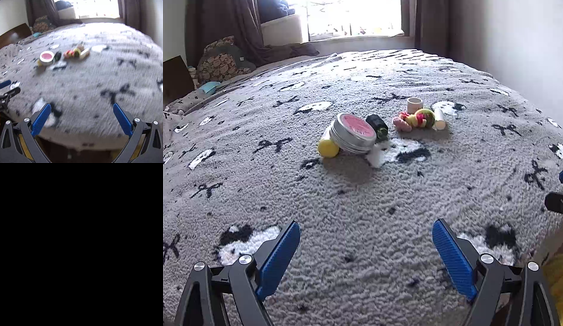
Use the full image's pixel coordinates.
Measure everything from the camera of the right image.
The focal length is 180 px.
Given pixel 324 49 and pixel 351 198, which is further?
pixel 324 49

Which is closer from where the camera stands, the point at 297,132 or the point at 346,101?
the point at 297,132

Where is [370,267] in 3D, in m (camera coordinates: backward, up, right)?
(-0.145, -0.093, 0.007)

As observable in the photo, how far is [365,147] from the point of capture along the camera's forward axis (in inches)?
9.86

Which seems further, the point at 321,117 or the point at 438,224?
the point at 321,117

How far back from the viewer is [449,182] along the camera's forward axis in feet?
0.698

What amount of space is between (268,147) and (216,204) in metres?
0.143

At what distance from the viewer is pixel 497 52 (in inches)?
40.11

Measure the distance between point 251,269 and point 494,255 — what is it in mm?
204

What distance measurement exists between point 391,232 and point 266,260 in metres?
0.126

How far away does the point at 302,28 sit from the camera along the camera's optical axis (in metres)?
1.282

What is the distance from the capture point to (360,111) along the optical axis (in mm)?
371

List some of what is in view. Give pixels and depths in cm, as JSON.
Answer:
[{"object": "crumpled white scrap", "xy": [376, 156], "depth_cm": 26.0}, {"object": "colourful wrapper", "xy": [416, 118], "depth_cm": 30.1}, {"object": "round tin", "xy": [352, 133], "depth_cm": 23.8}, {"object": "yellow ball", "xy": [328, 148], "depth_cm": 25.8}, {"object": "bed", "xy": [367, 224], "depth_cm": 17.9}]

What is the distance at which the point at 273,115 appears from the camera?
0.418 meters

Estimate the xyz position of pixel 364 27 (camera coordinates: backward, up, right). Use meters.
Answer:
(-1.599, 1.478, 0.002)

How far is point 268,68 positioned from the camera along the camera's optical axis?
1131 mm

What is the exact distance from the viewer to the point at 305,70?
0.748 meters

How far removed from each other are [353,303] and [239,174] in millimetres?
260
